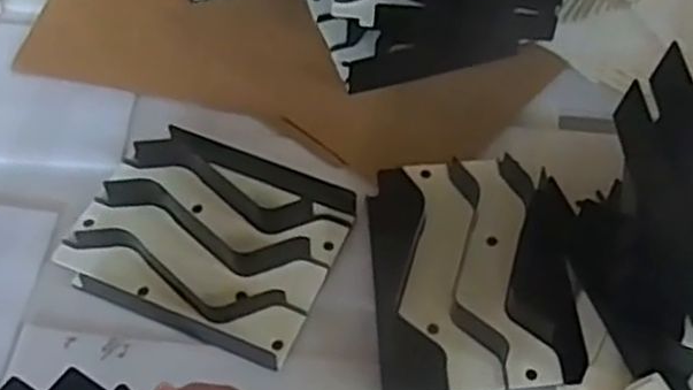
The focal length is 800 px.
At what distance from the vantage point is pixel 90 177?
0.862m

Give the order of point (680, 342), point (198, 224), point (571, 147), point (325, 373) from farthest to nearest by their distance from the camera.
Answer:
point (571, 147) > point (198, 224) > point (325, 373) > point (680, 342)

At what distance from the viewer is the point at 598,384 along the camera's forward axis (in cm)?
71.3

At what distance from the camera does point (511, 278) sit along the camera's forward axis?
76.8cm

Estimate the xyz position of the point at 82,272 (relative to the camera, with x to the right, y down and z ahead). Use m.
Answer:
(-0.255, 0.074, 0.786)

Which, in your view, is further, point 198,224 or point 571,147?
point 571,147

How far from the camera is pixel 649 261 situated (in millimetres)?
695

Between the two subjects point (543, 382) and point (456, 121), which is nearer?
point (543, 382)

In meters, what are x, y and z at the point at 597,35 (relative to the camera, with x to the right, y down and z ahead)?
(0.296, -0.189, 0.933)

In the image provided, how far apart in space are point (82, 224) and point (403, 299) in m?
0.331

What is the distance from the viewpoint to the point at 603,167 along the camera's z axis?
2.854 feet

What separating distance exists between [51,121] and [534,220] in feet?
1.754

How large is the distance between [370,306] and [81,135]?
37.9 cm

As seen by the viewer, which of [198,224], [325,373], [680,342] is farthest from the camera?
[198,224]

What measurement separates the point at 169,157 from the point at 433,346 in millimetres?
338

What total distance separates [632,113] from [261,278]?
1.283 ft

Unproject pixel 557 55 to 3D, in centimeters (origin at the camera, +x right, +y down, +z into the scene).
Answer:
(25.4, -16.7, 94.9)

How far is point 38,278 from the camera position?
2.596ft

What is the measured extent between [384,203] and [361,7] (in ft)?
0.797

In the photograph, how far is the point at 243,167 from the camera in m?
0.828

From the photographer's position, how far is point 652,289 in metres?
0.690

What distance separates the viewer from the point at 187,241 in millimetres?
799

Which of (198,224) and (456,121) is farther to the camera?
(456,121)
